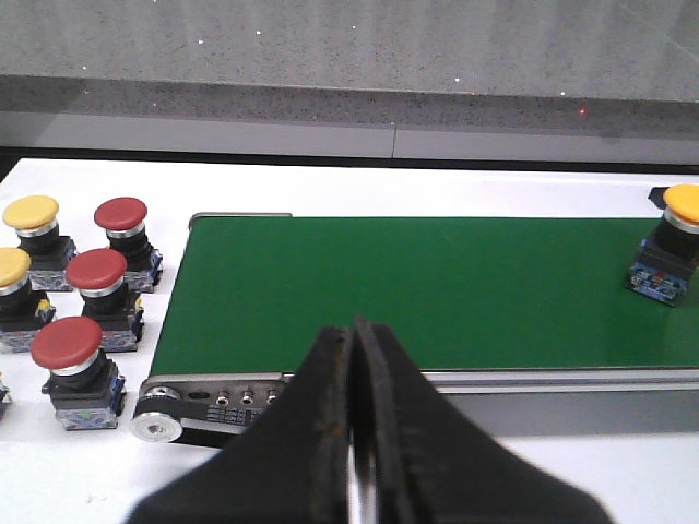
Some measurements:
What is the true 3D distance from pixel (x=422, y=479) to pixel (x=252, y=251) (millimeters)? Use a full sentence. As the crow flies, pixel (x=422, y=479) to pixel (x=252, y=251) is 339mm.
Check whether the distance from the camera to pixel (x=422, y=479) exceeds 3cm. yes
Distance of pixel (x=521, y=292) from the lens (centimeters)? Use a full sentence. Measured from the camera, pixel (x=521, y=292) is 37.1cm away.
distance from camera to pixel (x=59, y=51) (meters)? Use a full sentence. The depth of pixel (x=59, y=51) is 0.586m.
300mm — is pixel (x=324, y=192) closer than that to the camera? no
